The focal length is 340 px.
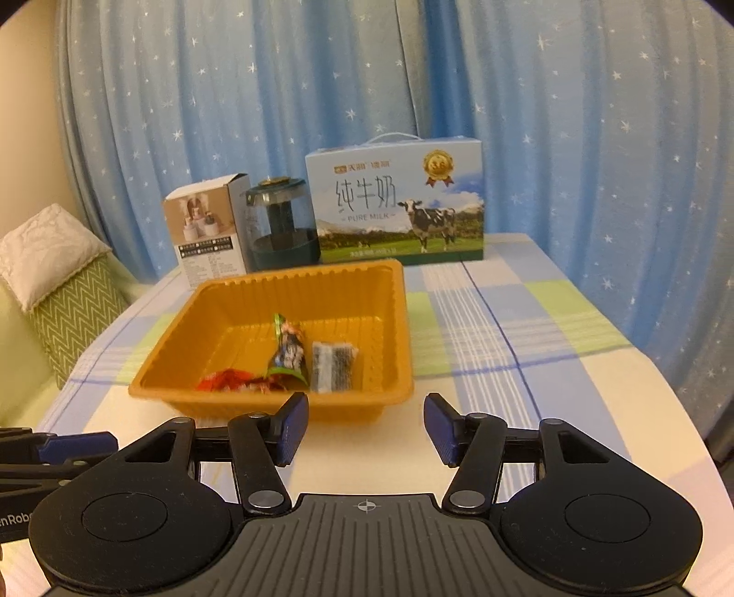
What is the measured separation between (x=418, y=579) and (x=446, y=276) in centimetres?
51.1

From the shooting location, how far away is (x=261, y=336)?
1.414 feet

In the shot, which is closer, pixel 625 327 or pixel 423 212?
pixel 423 212

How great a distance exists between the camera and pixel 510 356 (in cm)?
35.2

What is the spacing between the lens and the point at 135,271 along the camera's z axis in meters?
1.265

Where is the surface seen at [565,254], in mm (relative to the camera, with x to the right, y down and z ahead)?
(454, -143, 677)

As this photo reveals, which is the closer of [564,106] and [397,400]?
[397,400]

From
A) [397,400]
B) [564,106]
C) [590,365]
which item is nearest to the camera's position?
[397,400]

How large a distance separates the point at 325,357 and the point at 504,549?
12.34 inches

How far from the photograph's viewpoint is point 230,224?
0.541 metres

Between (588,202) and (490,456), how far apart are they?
75.7cm

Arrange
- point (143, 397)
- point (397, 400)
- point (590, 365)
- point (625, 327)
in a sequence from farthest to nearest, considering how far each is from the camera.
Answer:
1. point (625, 327)
2. point (590, 365)
3. point (143, 397)
4. point (397, 400)

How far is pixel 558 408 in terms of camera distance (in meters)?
0.282

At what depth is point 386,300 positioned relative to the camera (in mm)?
409

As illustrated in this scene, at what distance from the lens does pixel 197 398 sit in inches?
10.36

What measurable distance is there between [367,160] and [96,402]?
0.527 metres

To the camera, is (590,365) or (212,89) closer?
(590,365)

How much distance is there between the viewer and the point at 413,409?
1.027 ft

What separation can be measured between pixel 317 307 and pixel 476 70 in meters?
0.545

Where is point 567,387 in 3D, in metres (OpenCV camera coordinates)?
(0.204, 0.070, 0.299)

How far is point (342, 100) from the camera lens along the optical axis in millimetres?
717

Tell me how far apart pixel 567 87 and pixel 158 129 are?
118.5cm

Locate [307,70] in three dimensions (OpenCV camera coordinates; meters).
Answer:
(-0.136, -0.582, 0.650)
